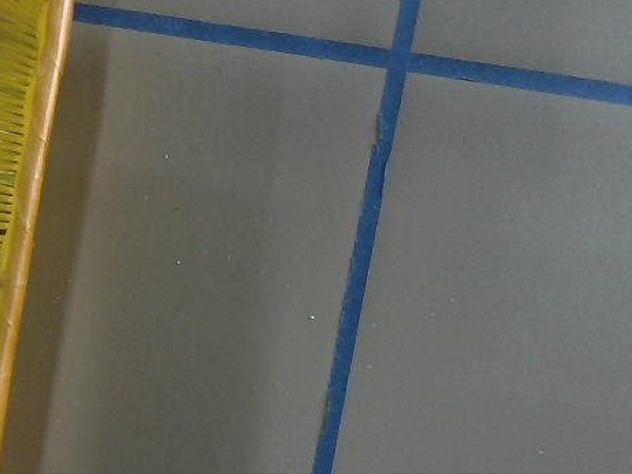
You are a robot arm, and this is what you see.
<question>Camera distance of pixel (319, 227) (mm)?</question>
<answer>Pixel (319, 227) appears at a camera distance of 338 millimeters.</answer>
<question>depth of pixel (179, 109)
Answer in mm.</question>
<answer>Measured from the camera, pixel (179, 109) is 335 millimeters away.</answer>
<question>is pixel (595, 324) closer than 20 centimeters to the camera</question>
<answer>no</answer>
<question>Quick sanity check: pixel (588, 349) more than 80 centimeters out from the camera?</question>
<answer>no</answer>
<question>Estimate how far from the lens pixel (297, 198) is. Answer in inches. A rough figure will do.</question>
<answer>Pixel (297, 198) sits 13 inches from the camera.</answer>
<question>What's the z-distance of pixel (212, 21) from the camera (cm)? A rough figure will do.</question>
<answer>In camera coordinates, pixel (212, 21) has a depth of 33 centimeters.</answer>
